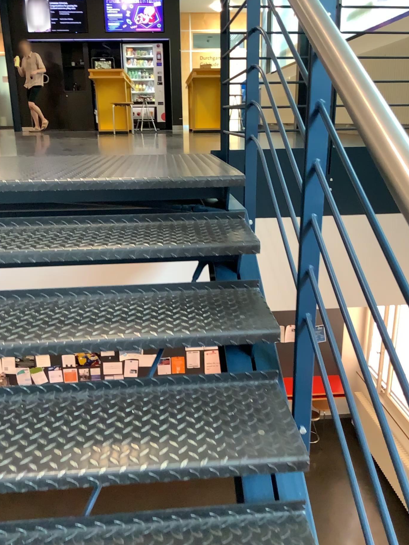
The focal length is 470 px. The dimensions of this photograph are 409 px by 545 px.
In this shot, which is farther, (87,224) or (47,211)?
(47,211)

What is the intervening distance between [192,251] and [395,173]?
108 cm

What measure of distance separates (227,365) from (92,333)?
39 cm

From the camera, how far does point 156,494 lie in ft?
3.64

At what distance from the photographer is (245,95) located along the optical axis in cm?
191

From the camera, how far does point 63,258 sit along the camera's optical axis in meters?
1.51

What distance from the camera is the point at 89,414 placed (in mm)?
1207

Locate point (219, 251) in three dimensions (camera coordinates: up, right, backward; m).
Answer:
(0.07, 0.05, -1.52)

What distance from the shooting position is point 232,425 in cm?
117

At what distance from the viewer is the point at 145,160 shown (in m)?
2.31

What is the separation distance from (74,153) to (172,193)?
120cm

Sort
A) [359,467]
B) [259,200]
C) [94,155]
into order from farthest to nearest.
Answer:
[94,155] → [259,200] → [359,467]

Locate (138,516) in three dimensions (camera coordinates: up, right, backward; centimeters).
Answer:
(-56, -15, -109)

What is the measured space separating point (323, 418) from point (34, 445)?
0.71m

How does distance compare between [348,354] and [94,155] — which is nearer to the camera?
[348,354]

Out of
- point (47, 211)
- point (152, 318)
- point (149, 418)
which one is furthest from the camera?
point (47, 211)

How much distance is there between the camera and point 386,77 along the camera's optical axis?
9.38 feet

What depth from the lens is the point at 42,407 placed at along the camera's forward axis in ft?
4.04

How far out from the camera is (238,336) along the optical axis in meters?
1.30

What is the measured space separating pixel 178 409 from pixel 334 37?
925 mm

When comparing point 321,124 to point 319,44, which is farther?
point 321,124

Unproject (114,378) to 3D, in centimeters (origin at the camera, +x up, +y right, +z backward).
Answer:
(-30, -25, -133)

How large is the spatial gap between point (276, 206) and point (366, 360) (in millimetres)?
771
